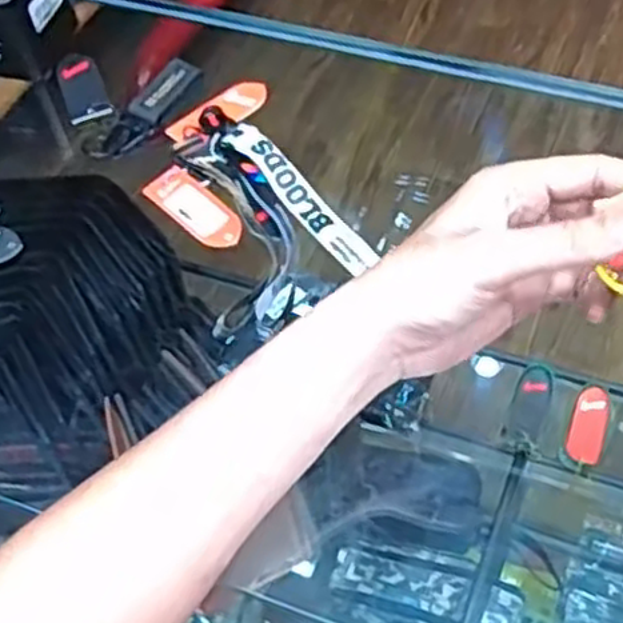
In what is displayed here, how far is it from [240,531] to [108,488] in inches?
2.41

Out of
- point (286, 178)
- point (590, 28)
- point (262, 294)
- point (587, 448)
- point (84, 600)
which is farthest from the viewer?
point (590, 28)

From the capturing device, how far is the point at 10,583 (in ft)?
1.224

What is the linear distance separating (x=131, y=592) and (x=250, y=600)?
64.9cm

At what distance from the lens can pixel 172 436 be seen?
38.8 cm

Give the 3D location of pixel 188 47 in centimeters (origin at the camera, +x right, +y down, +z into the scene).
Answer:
(-32.0, -69.0, 233.1)

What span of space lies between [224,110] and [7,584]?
34.6 cm

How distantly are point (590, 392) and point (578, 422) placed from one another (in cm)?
3.1

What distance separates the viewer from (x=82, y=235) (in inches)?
33.13

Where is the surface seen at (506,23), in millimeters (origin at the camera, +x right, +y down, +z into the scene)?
(551, -814, 2486)

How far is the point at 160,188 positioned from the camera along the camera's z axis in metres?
0.565

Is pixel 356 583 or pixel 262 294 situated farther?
pixel 356 583

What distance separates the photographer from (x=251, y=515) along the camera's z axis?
39.1cm

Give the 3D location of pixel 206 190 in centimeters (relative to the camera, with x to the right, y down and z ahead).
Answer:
(-6.7, -7.7, 56.2)

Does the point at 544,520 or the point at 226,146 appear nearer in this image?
the point at 226,146

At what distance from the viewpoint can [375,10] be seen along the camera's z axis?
2.519 meters

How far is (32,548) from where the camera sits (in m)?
0.379

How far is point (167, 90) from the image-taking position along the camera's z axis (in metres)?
0.608

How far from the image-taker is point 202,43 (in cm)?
231.9

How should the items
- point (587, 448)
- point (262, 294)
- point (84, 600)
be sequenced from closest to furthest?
point (84, 600) < point (262, 294) < point (587, 448)

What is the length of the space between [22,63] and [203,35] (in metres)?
1.754

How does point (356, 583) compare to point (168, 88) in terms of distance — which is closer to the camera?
point (168, 88)

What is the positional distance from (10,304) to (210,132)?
31.2 centimetres
